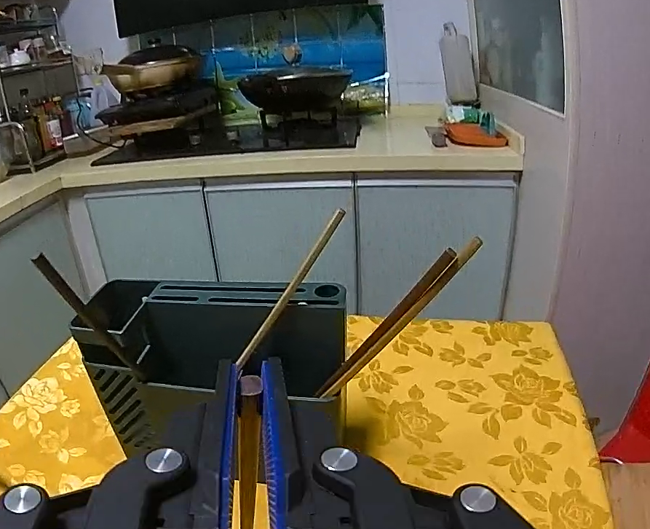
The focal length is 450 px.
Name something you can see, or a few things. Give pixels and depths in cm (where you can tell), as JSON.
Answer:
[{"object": "dark green utensil holder", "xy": [244, 328], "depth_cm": 33.5}, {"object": "brown chopstick", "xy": [248, 495]}, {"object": "wooden board", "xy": [645, 517]}]

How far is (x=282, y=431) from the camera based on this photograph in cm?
8.9

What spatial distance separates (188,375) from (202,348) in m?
0.04

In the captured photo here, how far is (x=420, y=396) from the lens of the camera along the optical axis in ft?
1.50

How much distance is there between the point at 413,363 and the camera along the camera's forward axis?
50.3 centimetres

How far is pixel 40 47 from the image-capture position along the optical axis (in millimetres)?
1215

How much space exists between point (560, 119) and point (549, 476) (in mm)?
595

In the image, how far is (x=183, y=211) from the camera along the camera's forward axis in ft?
3.55

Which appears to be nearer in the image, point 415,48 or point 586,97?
point 586,97

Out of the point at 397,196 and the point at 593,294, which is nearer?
the point at 593,294

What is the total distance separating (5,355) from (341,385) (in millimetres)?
981

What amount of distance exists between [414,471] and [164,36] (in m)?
1.57

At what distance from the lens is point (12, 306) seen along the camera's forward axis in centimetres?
90.8

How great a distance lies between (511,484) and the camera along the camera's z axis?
1.125 feet

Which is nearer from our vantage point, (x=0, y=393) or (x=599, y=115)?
(x=599, y=115)

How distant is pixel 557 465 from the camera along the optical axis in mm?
352

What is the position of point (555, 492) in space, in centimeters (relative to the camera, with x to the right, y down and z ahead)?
(21.6, 19.8, 32.5)

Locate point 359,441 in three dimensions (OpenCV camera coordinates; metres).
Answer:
(0.037, 0.167, 0.406)
